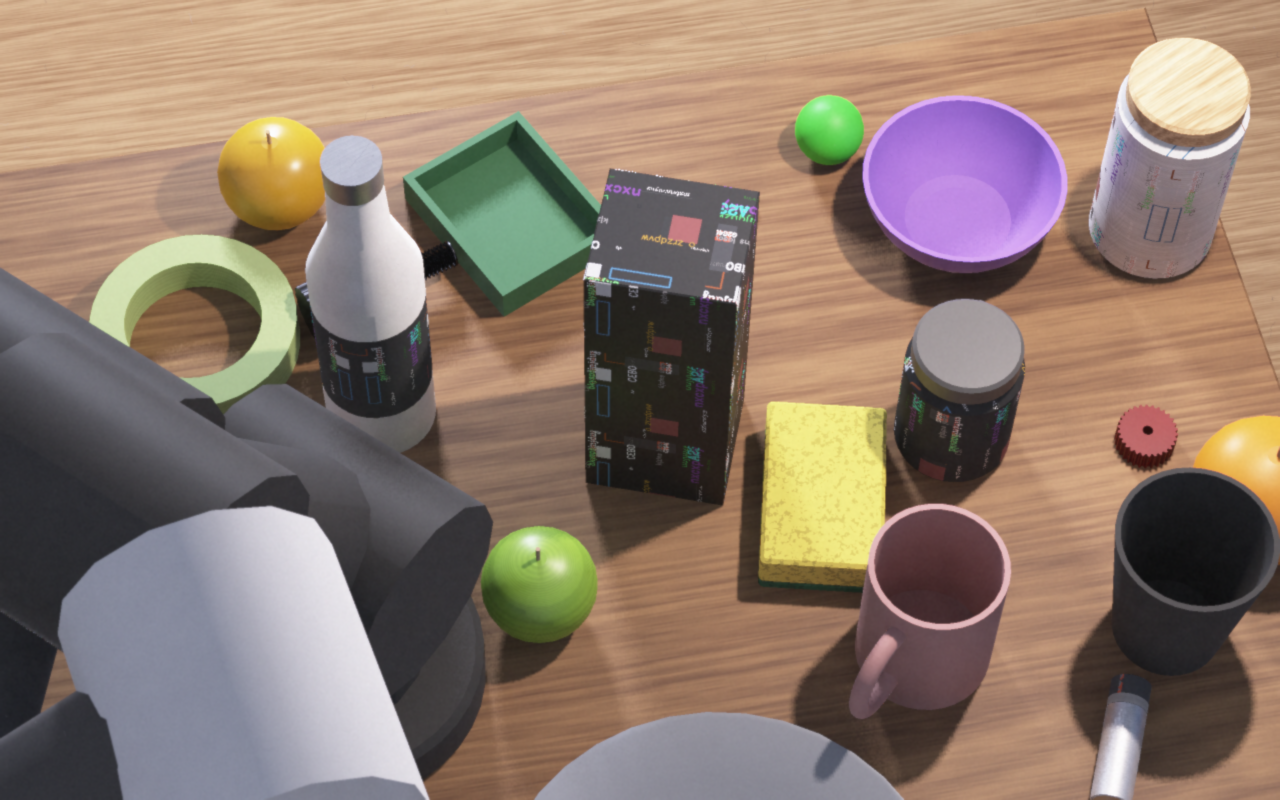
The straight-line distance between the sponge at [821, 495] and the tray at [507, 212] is 0.27 m.
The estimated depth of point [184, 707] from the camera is 0.88 m.
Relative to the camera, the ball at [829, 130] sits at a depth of 1.69 m.
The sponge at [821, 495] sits 1.57 m from the camera.
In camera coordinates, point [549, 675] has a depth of 1.55 m.
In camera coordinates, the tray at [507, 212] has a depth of 1.70 m.
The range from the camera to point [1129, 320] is 1.67 m.
